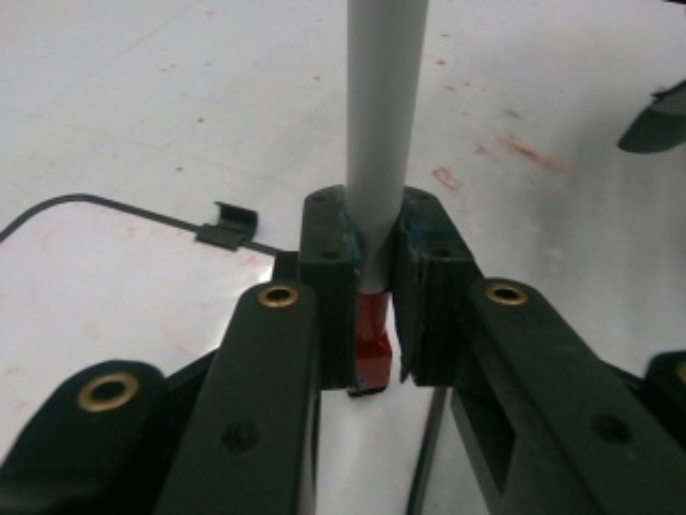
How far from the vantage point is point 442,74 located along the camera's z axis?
26.3 cm

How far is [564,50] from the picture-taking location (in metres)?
0.290

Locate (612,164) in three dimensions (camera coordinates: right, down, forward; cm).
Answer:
(12.4, -4.3, 21.2)

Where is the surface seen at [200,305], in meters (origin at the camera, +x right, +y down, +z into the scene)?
(-0.046, 0.016, 0.149)

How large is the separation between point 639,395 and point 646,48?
32.0cm

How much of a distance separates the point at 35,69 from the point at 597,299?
296mm

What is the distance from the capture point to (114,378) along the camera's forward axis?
0.061m

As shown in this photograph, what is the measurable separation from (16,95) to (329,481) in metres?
0.244

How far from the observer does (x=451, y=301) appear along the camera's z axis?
8.1cm

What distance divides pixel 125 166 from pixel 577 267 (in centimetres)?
18.7

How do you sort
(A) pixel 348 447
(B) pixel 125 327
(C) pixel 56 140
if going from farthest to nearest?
(C) pixel 56 140, (B) pixel 125 327, (A) pixel 348 447

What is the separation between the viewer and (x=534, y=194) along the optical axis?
0.645ft

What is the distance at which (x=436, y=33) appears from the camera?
299 millimetres

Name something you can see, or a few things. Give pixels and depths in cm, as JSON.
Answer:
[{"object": "red cap", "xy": [374, 342], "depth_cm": 10.9}]

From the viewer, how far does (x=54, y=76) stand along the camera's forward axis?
0.814ft

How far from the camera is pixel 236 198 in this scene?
0.188m

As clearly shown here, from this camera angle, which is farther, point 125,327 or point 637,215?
point 637,215

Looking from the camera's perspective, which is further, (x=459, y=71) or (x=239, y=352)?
(x=459, y=71)
